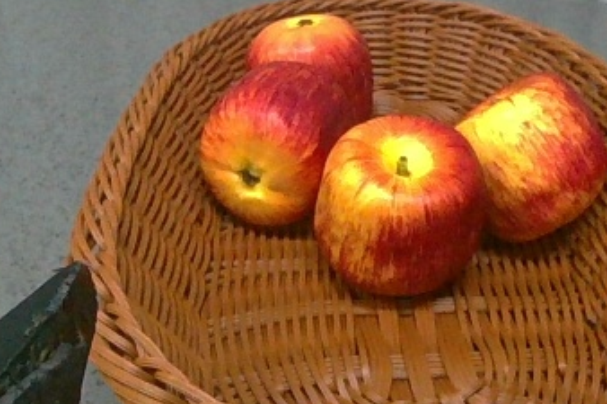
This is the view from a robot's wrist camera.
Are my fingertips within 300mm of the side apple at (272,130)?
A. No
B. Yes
B

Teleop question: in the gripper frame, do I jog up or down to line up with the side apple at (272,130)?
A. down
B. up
A

